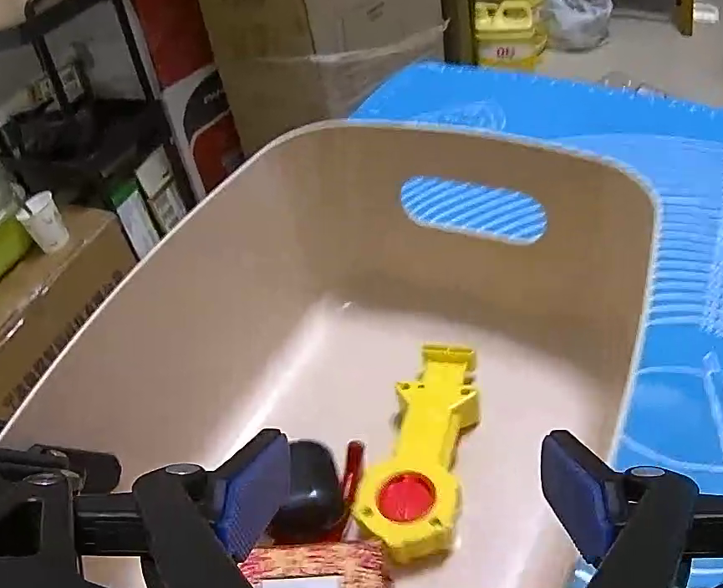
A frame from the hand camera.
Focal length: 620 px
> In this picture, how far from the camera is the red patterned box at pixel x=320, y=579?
0.206 metres
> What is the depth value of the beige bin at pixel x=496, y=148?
0.288 metres
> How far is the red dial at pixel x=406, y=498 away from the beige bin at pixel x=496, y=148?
0.166 metres
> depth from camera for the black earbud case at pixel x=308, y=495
0.259 metres
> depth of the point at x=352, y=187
0.340 metres
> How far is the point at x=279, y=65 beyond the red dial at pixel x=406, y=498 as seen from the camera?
0.702 metres
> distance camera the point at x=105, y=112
1.051 metres
